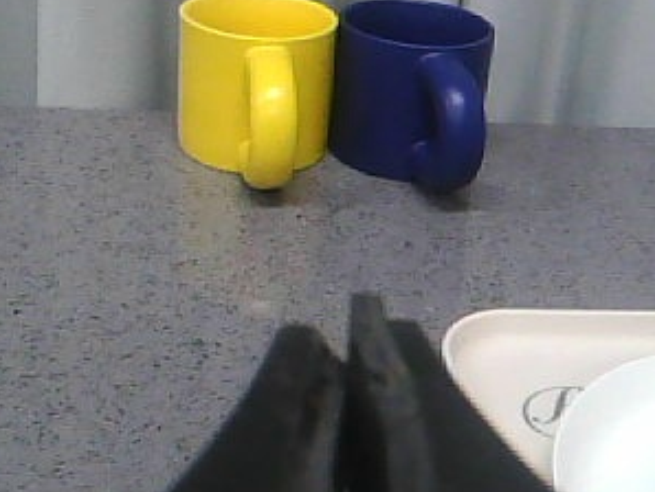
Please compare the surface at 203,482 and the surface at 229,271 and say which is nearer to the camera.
surface at 203,482

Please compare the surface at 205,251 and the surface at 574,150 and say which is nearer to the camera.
surface at 205,251

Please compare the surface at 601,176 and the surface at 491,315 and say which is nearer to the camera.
surface at 491,315

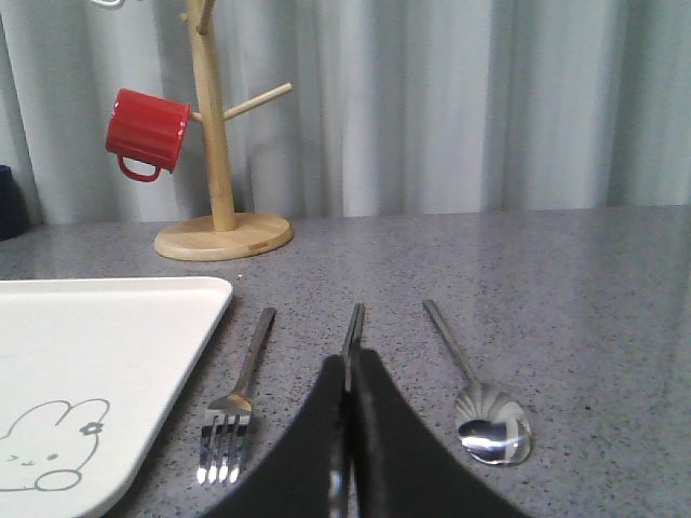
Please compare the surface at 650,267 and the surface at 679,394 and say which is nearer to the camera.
surface at 679,394

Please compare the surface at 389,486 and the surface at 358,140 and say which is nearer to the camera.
surface at 389,486

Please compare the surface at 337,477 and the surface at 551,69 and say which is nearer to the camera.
surface at 337,477

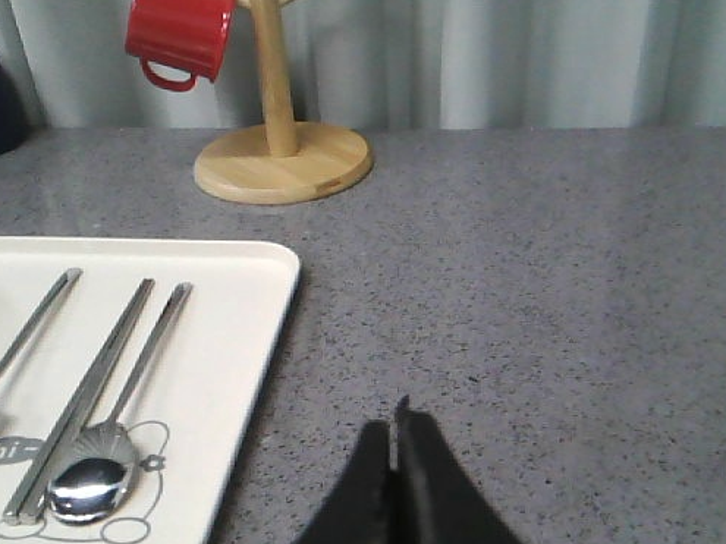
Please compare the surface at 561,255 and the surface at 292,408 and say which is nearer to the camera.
surface at 292,408

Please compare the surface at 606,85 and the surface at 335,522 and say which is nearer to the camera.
surface at 335,522

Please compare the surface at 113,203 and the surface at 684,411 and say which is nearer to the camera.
surface at 684,411

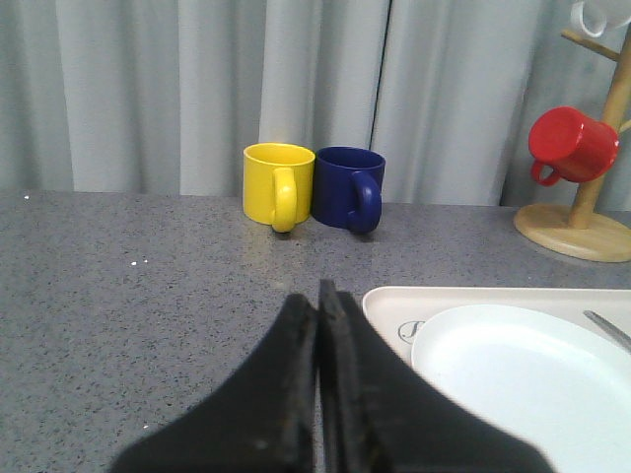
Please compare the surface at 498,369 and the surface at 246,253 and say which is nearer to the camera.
surface at 498,369

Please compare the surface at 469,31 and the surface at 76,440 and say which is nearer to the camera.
surface at 76,440

